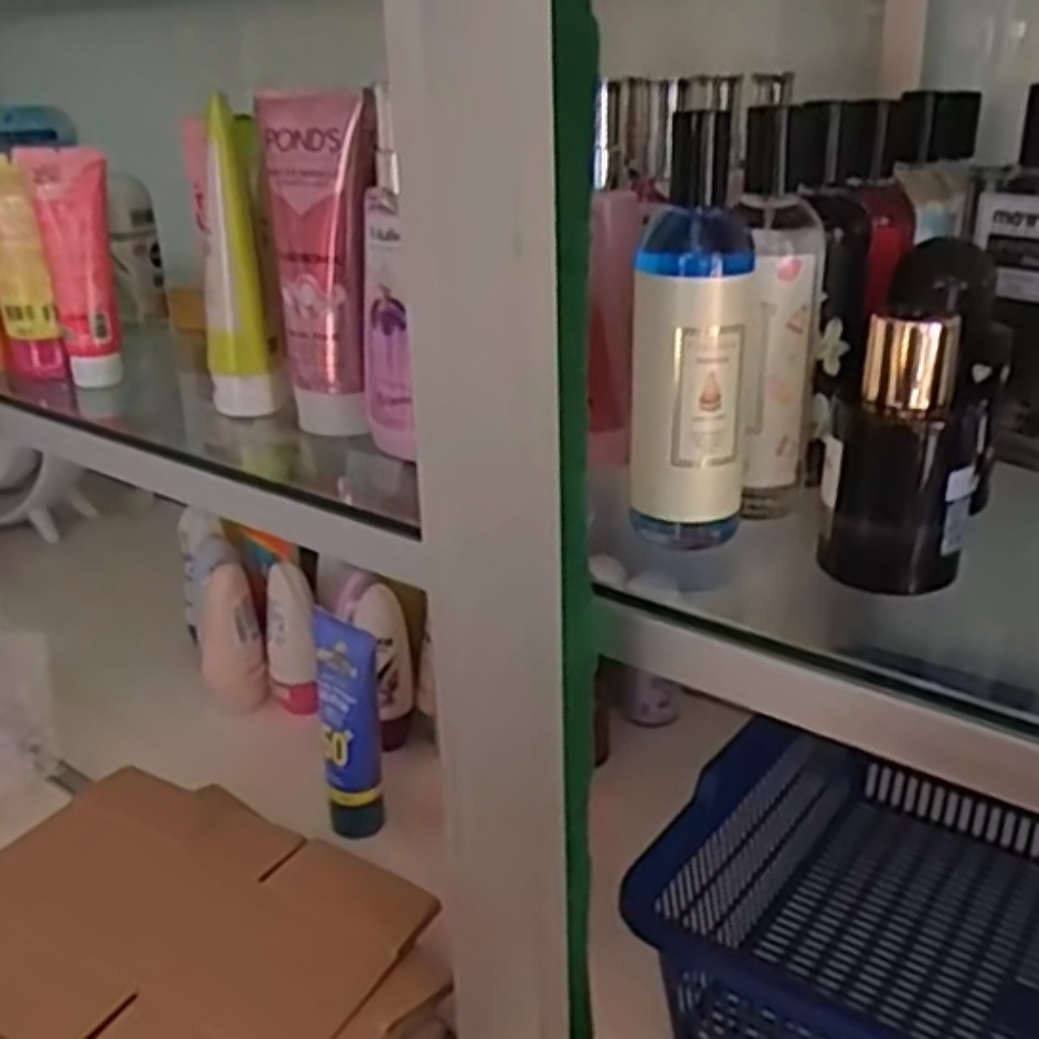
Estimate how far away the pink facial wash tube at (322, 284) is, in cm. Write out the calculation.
Edges: (315, 91), (313, 434)
Physical span ≈ 16.6 cm
Span in the image = √((315 − 313)² + (434 − 91)²) = 343 px
Focal length ≈ 1080 px
Distance from the camera = focal length × physical span / span in the image = 1080 × 16.6 / 343 = 52.3 cm
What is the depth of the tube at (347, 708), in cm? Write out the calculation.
Edges: (341, 619), (359, 838)
Physical span ≈ 12.8 cm
Span in the image = √((359 − 341)² + (838 − 619)²) = 220 px
Distance from the camera = focal length × physical span / span in the image = 1080 × 12.8 / 220 = 62.8 cm
